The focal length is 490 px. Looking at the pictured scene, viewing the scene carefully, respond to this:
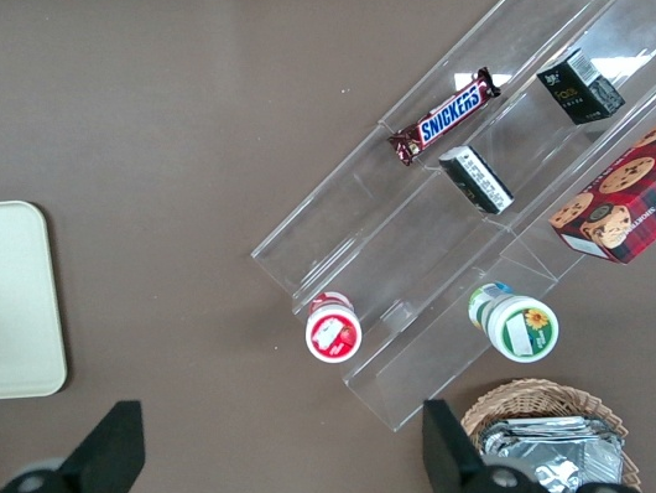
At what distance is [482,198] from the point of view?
1.556 feet

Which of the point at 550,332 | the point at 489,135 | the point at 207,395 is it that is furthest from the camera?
the point at 207,395

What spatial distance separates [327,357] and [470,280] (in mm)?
222

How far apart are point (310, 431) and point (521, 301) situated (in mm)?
379

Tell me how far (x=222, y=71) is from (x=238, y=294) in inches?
11.01

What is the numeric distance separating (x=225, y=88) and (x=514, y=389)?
516 millimetres

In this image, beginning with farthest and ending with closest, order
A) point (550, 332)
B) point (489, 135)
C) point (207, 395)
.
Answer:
point (207, 395), point (489, 135), point (550, 332)

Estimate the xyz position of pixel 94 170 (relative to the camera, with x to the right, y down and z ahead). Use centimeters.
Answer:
(-29.4, -9.6, 61.2)

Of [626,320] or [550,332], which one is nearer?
[550,332]

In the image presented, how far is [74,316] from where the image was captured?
0.636m

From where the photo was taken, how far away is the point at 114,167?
2.005 ft

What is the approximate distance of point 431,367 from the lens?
0.580 m

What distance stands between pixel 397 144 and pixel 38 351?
1.729 feet

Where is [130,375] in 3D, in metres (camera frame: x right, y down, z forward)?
(-0.259, 0.170, 0.646)

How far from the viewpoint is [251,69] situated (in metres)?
0.596

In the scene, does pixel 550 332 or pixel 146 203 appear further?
pixel 146 203

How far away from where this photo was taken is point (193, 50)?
1.945 feet

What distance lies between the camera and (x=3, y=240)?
619 millimetres

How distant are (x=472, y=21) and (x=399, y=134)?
0.589 ft

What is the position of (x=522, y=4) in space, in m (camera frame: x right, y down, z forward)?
(0.232, -0.289, 0.588)

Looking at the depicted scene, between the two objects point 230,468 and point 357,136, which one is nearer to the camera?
point 357,136

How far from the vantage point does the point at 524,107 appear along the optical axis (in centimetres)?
59.8

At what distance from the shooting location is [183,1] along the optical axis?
1.919 ft
